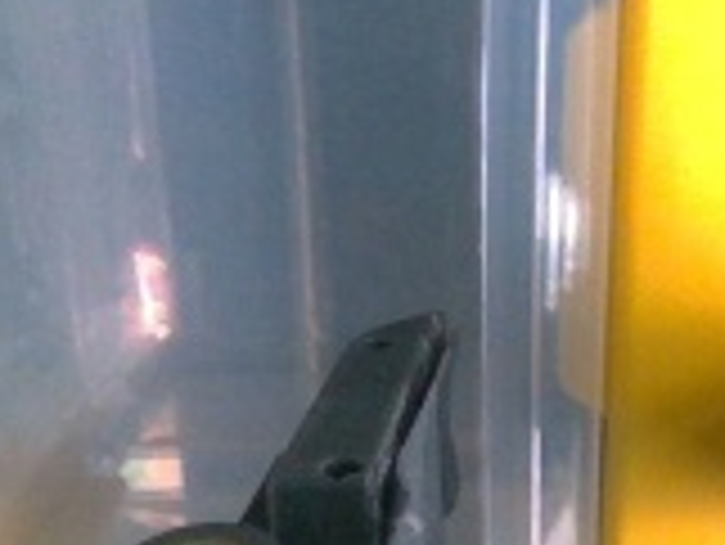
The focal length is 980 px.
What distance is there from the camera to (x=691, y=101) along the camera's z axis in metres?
0.089

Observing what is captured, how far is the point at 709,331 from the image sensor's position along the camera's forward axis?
0.094 meters

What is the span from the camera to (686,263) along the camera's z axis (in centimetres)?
9.2

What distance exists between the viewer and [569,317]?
0.292ft

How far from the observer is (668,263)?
9.2 centimetres

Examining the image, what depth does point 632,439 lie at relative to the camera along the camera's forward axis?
3.70 inches

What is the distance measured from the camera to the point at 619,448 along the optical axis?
0.092 meters

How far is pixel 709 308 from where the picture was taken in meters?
0.093
